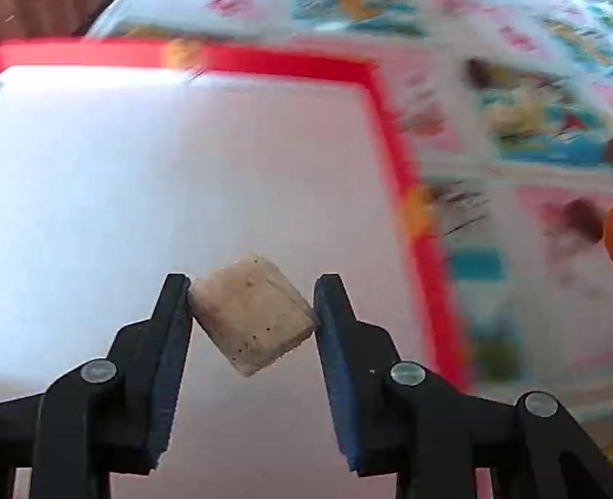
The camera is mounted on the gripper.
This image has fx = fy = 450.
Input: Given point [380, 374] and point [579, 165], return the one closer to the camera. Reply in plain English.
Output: It's point [380, 374].
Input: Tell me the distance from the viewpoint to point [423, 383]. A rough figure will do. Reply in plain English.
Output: 3 inches from the camera.
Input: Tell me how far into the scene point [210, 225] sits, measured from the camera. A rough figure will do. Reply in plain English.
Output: Depth: 8 inches.
